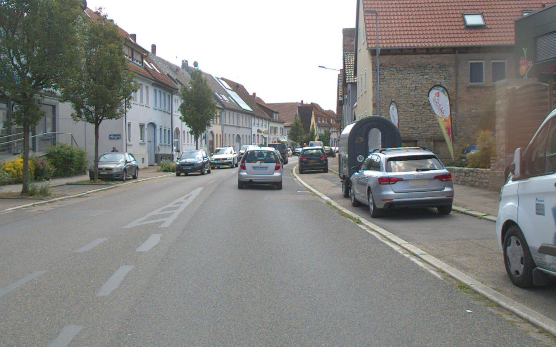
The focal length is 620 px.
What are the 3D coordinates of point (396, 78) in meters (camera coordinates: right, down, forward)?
(7.07, -5.44, 37.47)

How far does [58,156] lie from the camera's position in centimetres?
3138

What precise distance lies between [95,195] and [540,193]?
17466 mm

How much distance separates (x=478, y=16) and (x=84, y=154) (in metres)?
24.2

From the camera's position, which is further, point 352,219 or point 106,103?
point 106,103

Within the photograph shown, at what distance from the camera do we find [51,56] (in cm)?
2127

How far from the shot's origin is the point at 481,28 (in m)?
37.4

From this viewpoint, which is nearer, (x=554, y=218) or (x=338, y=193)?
(x=554, y=218)

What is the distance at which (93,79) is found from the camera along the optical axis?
90.2ft

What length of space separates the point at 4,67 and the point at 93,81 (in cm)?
722

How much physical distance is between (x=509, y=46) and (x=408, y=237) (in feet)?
98.6

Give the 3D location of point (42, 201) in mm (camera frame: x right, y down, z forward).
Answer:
(-7530, 872, 19688)

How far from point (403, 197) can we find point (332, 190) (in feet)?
27.7

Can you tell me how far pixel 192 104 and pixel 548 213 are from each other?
1929 inches

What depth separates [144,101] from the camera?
1878 inches

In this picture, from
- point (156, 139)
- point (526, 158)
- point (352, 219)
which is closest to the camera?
point (526, 158)

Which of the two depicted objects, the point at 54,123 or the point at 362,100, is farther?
the point at 362,100

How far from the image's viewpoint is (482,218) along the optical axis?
40.3 ft

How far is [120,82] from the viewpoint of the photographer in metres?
28.7

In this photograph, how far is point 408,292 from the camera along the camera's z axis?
267 inches

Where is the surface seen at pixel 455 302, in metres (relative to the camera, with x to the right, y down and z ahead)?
(1.80, 1.25, 6.44)

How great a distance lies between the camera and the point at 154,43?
72.8m

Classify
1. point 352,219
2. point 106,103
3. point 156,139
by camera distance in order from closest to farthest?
point 352,219
point 106,103
point 156,139
